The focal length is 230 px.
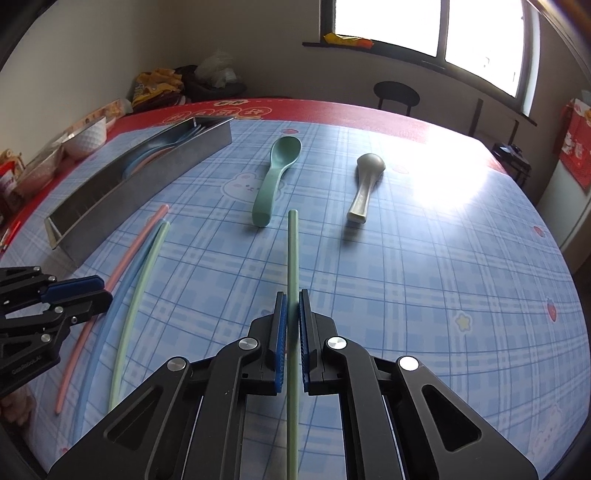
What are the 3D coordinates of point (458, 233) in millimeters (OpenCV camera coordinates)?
(171, -12, 187)

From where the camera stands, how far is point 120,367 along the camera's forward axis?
0.332 ft

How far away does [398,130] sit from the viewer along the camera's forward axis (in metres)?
0.380

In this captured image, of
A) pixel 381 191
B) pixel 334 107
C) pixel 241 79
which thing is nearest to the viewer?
pixel 381 191

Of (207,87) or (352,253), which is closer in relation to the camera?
(352,253)

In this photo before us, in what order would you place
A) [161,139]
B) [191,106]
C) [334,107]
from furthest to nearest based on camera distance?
1. [191,106]
2. [334,107]
3. [161,139]

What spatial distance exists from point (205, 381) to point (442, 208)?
0.860 ft

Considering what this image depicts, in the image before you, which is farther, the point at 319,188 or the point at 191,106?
the point at 191,106

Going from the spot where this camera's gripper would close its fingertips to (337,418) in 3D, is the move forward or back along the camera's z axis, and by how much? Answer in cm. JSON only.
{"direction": "back", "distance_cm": 3.5}

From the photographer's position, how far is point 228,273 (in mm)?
158

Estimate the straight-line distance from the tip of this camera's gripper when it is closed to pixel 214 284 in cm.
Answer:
6.0

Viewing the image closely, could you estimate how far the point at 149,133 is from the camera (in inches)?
15.62

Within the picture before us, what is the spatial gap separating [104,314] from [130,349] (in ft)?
0.139

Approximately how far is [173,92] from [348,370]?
109.4cm

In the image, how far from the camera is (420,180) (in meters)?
0.250

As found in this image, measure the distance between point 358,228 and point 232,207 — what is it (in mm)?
115

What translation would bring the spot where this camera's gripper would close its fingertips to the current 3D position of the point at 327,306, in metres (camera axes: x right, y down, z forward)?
(0.022, 0.003, 0.012)

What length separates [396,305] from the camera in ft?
0.459

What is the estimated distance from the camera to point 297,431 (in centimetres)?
8.5

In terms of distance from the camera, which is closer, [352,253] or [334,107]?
[352,253]

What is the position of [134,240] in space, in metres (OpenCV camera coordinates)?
(-0.142, -0.004, 0.172)

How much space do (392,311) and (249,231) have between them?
0.125m

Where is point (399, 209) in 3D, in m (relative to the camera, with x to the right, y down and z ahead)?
(0.107, -0.035, 0.207)

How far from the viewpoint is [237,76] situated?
3.420 feet

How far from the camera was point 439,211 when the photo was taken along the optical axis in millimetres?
209

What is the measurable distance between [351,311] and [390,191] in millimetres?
152

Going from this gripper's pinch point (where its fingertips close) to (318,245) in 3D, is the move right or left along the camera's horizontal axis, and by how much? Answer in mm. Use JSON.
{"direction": "right", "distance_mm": 20}
